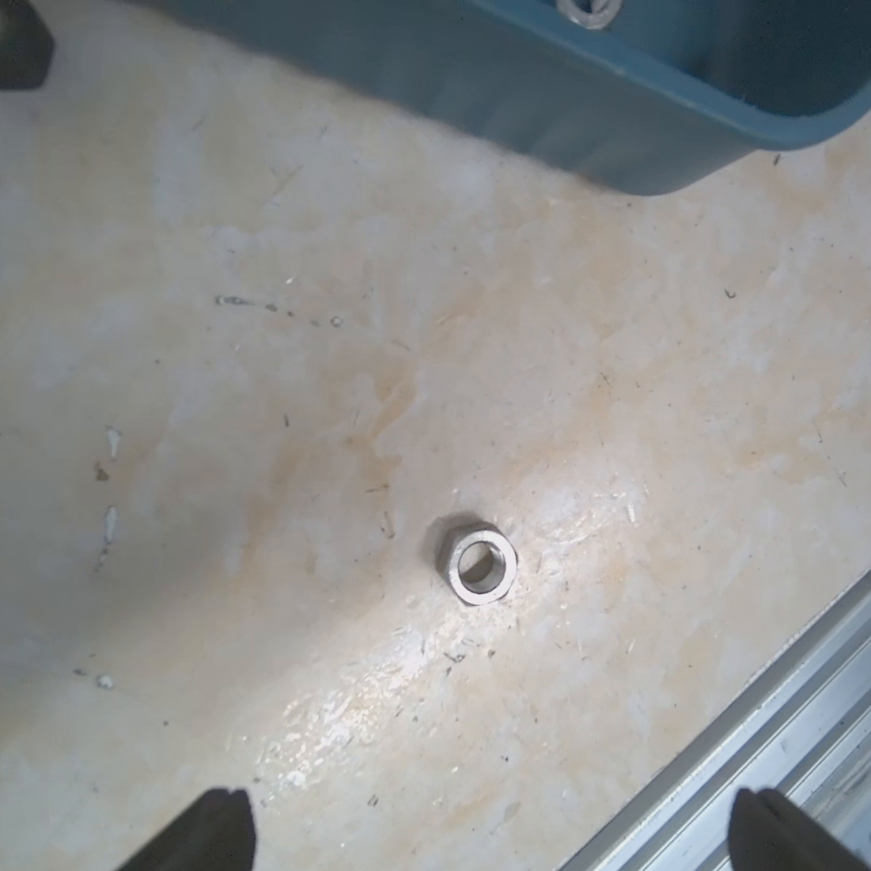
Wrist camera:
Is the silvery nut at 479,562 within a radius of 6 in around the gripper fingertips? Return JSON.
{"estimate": true}
